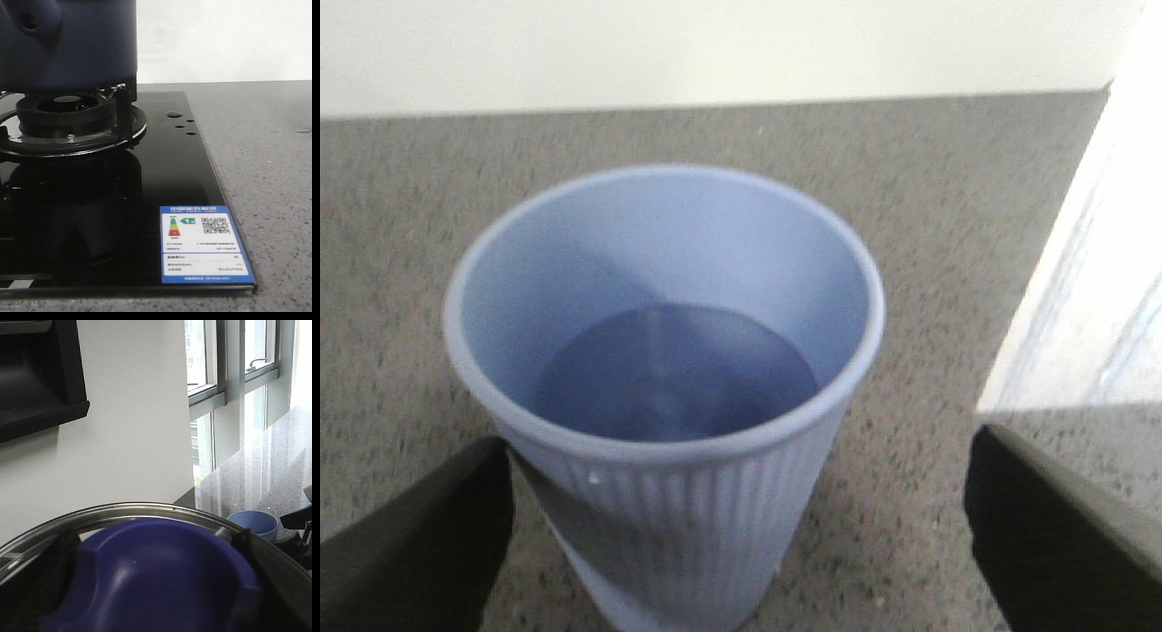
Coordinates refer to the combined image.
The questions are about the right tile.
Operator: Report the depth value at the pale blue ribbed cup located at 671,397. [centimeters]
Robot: about 16.4 centimeters
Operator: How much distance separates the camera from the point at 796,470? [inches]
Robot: about 4.7 inches
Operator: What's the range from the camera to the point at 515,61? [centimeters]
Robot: about 37.3 centimeters
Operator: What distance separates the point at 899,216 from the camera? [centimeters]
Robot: about 32.4 centimeters
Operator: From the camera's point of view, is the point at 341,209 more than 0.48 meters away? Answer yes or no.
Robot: no
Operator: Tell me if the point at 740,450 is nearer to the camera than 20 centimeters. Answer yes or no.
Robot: yes
